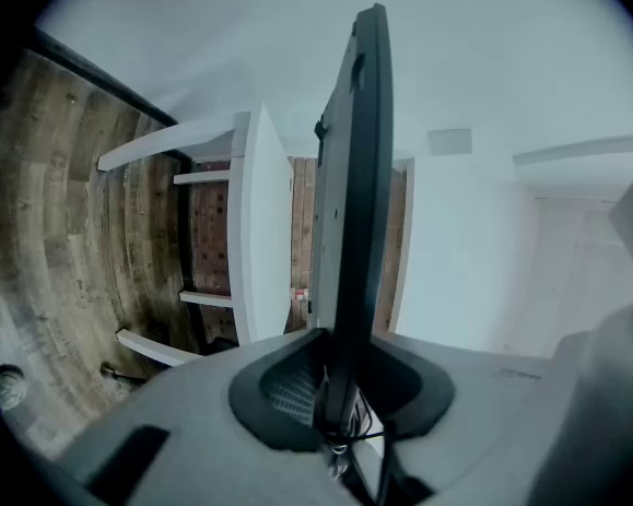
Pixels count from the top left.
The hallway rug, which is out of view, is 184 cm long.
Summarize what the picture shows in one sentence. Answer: A wide-angle view shows a thin dark-edged panel on a black stand with cables at its base, with white furniture, a pale wall and a wood-look floor around it.
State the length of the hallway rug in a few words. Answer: 184 cm
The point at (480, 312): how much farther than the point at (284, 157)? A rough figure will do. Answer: 10 inches.
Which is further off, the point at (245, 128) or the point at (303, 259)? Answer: The point at (303, 259).
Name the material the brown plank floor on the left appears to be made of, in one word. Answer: Wood
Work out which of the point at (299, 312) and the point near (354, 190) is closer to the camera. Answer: The point near (354, 190).
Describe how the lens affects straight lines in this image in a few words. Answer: Curved by wide-angle distortion
